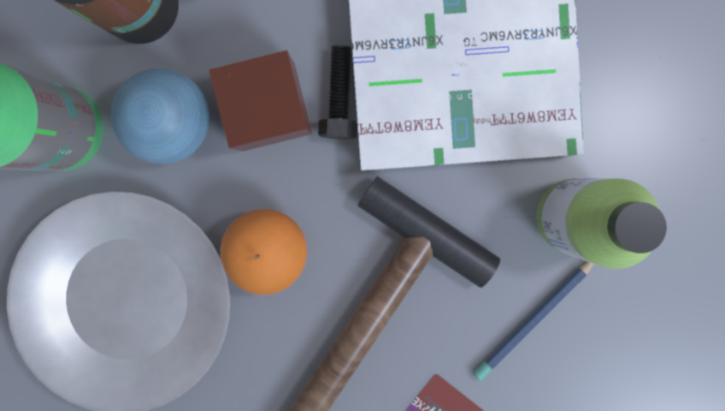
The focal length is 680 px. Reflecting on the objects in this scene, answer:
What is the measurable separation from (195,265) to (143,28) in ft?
0.570

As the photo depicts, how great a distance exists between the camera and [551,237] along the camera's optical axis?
486 mm

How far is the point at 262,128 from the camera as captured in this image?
17.99 inches

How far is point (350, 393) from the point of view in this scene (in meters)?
0.519

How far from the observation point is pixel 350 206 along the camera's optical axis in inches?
20.23

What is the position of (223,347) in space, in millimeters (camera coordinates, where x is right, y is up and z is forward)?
(-106, -108, 518)

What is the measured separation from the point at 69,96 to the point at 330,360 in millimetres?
261

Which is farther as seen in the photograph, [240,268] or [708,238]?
[708,238]

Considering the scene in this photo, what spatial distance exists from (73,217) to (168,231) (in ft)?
0.227

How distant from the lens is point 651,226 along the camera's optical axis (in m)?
0.393

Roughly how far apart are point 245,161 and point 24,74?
161 millimetres

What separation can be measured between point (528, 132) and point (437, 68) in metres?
0.080

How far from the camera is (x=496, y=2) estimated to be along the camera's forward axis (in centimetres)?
47.7

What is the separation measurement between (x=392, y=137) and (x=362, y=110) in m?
0.029

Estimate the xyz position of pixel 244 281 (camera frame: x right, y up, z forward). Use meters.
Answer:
(-0.081, -0.052, 0.465)

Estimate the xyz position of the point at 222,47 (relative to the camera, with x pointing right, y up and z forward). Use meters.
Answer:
(-0.105, 0.119, 0.509)

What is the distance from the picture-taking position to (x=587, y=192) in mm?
427

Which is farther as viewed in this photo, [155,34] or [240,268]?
[155,34]

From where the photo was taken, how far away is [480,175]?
513 mm

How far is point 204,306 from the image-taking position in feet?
1.656
